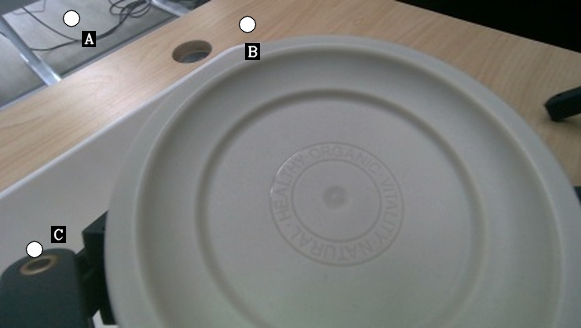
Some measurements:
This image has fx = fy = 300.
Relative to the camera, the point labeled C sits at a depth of 16 cm.
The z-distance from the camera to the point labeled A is 175 cm.
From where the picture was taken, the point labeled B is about 40 cm away.
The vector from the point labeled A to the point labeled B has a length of 196 cm.
